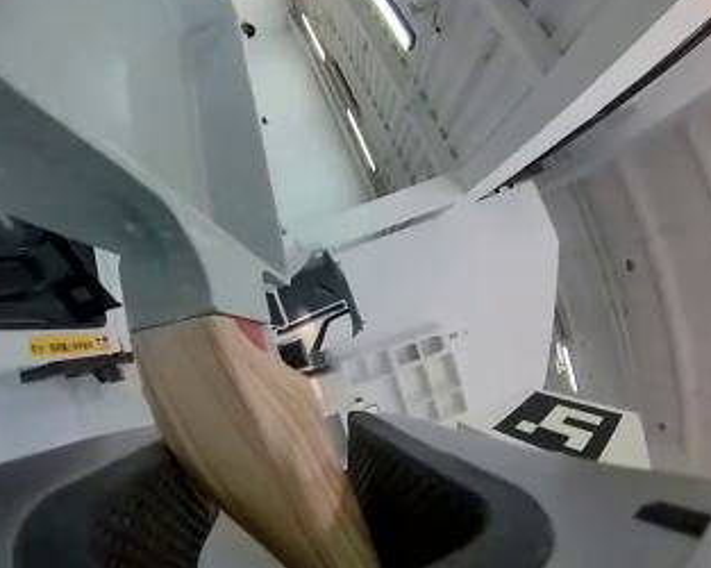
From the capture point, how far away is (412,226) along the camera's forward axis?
12.745 ft

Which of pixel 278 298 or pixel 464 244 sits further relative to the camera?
pixel 464 244

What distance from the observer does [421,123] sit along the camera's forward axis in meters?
3.49

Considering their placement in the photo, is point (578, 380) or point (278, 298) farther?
point (578, 380)

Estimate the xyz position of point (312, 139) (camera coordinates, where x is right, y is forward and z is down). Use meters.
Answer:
(-0.657, 5.314, -2.379)

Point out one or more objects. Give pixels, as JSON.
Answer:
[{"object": "frying pan", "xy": [60, 19]}, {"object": "wooden handle", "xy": [241, 405]}]

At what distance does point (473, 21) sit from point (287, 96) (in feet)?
13.04

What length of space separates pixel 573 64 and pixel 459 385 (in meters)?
3.18

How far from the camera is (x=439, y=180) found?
3045 mm

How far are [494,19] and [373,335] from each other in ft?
9.86

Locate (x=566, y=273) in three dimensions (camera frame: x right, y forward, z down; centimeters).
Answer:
(455.2, 709.2, -15.4)

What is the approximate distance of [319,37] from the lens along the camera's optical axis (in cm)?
488.7

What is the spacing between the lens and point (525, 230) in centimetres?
401.3

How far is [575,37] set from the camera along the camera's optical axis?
1.45 metres

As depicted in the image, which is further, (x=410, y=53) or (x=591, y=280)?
(x=591, y=280)

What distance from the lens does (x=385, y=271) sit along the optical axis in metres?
3.82

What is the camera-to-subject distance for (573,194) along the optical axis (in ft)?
20.49

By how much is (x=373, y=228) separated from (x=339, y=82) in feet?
11.84
